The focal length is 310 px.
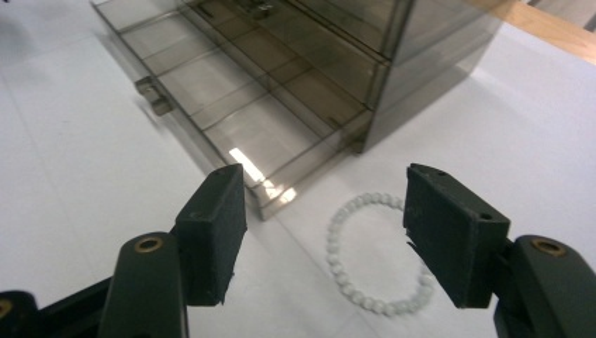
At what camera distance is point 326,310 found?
5.82 inches

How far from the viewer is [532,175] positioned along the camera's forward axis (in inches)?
7.69

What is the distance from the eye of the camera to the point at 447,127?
21.6 centimetres

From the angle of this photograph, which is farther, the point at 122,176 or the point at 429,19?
the point at 122,176

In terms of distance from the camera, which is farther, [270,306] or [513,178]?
[513,178]

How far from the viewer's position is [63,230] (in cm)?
16.8

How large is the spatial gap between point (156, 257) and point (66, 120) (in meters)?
0.206

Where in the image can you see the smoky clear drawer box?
(392, 64)

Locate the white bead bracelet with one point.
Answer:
[377,254]

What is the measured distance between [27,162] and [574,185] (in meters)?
0.347

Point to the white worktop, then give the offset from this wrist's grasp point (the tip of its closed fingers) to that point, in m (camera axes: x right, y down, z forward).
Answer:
[78, 211], offset (-0.135, 0.016, 0.062)

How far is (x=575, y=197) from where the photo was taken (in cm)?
18.7

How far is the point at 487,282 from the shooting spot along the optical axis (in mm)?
71

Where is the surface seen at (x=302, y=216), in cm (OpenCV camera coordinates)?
(0.4, 2.7, 17.5)

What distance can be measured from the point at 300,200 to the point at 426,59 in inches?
4.12

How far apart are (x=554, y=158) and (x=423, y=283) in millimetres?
136

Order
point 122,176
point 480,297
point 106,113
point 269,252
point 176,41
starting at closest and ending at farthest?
point 480,297
point 269,252
point 122,176
point 106,113
point 176,41

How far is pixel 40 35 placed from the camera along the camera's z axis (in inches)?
10.35

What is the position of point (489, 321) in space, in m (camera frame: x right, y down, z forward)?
(0.094, 0.074, 0.147)

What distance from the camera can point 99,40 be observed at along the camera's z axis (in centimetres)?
26.2
